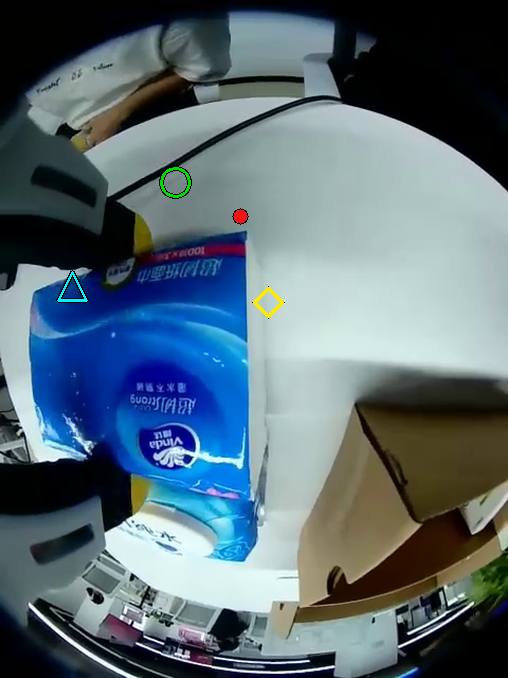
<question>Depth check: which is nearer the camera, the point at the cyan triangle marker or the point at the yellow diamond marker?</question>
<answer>point at the cyan triangle marker</answer>
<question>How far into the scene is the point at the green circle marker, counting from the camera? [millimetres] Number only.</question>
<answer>105</answer>
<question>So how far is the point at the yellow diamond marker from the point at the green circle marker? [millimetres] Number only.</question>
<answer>100</answer>
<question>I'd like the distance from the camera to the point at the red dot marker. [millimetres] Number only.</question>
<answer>108</answer>
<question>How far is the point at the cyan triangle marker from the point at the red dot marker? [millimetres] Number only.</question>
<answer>94</answer>
